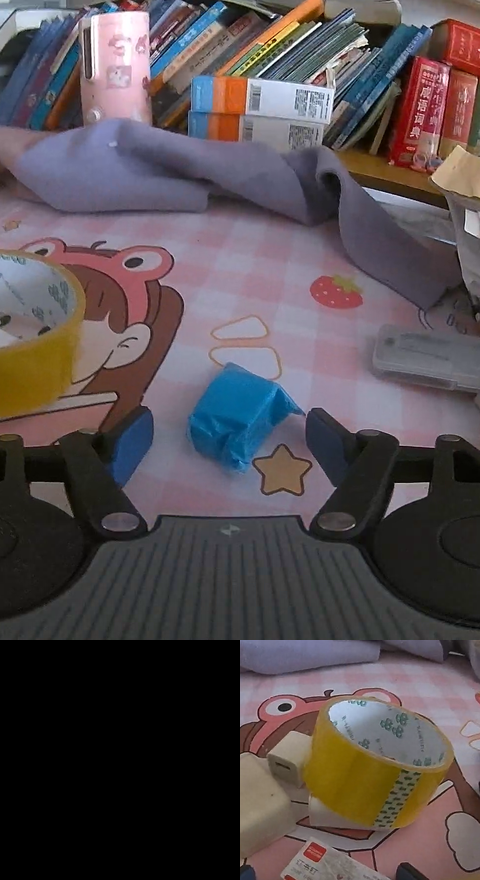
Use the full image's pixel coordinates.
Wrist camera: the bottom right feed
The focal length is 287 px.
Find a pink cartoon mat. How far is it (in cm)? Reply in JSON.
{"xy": [403, 688], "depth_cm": 28.6}
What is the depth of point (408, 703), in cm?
26.8
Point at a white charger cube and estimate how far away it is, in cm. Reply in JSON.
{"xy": [288, 764], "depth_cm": 18.3}
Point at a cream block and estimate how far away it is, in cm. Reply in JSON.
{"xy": [247, 807], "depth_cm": 15.6}
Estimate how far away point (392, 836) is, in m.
0.18
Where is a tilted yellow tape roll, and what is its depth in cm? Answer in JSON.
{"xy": [377, 769], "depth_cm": 13.3}
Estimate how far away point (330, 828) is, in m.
0.18
